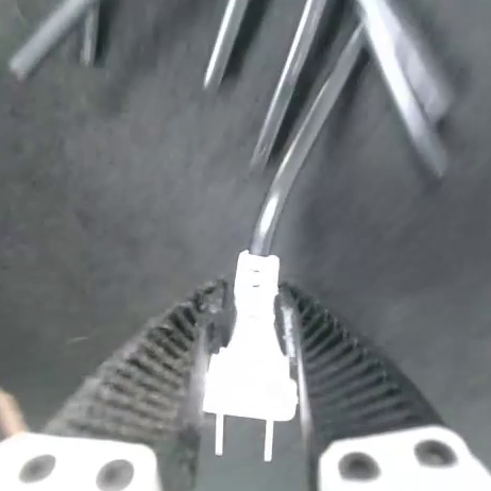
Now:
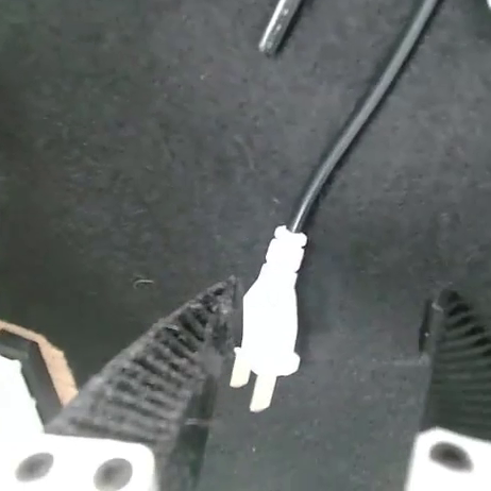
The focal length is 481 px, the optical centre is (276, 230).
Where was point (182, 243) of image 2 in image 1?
[108, 309]
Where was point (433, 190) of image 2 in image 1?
[314, 266]
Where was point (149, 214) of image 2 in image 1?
[77, 286]
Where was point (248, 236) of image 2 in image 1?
[165, 302]
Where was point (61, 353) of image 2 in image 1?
[11, 396]
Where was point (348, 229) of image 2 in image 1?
hidden
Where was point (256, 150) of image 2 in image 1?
[165, 236]
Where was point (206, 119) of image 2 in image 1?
[120, 212]
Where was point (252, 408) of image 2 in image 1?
hidden
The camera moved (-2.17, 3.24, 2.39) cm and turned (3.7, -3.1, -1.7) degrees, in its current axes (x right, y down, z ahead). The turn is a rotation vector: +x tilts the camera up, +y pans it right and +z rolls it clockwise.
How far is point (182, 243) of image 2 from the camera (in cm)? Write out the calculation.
Match in image 1: (108, 309)
Lens distortion: small
With the camera's turn undone = (108, 309) rotated by (-3.7, 3.1, 1.7) degrees = (132, 335)
Shift in y = 335 - 243 = 92 px
Pixels from centre = 335 - 230 = 105 px
Depth = (focal length * move down - pixels from centre * move ahead) / shift = (481 * 3.24 - 105 * 2.39) / 92 = (1558.44 - 250.95) / 92 = 1307.49 / 92 = 14.2 cm
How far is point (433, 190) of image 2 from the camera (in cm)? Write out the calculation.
Match in image 1: (314, 266)
Lens distortion: small
With the camera's turn undone = (314, 266) rotated by (-3.7, 3.1, 1.7) degrees = (339, 299)
Shift in y = 299 - 190 = 109 px
Pixels from centre = 299 - 230 = 69 px
Depth = (focal length * move down - pixels from centre * move ahead) / shift = (481 * 3.24 - 69 * 2.39) / 109 = (1558.44 - 164.91) / 109 = 1393.53 / 109 = 12.8 cm
